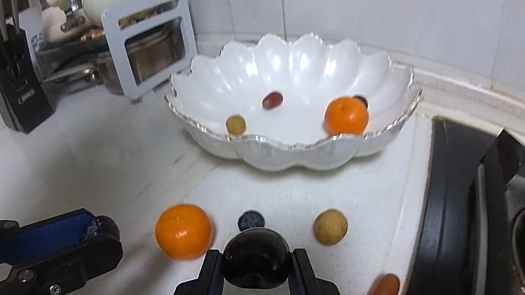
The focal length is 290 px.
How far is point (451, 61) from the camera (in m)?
0.322
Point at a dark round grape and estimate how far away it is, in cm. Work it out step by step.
Location: (256, 258)
Edge pixels: (222, 256), (292, 259)
Apparent size = √((292 - 222)² + (259 - 256)²) = 70 px
Real size ≈ 2.8 cm
Distance = focal length × real size / apparent size = 290 × 2.8 / 70 = 11.6 cm
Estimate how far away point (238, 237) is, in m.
0.121
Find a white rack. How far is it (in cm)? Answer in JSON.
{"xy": [153, 44], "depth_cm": 44.9}
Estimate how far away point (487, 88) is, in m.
0.307
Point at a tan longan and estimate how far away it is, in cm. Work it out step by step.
Location: (330, 227)
Edge pixels: (315, 239), (344, 216)
Apparent size = √((344 - 315)² + (239 - 216)²) = 37 px
Real size ≈ 2.8 cm
Distance = focal length × real size / apparent size = 290 × 2.8 / 37 = 21.9 cm
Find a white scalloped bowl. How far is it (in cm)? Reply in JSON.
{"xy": [285, 157], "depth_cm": 22.9}
